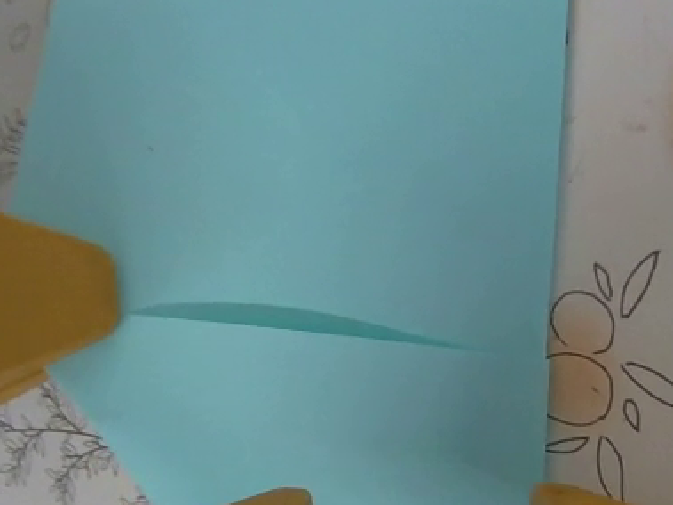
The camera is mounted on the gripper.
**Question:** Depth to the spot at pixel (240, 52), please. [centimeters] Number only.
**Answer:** 13.3

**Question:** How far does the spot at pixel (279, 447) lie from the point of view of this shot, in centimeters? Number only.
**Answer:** 13.2

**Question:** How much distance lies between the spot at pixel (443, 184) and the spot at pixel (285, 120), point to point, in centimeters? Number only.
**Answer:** 3.4

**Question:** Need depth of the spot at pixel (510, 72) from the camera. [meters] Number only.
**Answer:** 0.102

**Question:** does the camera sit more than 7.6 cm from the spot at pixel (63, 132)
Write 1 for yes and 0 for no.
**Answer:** 1

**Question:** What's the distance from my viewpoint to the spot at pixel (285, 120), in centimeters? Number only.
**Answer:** 12.8

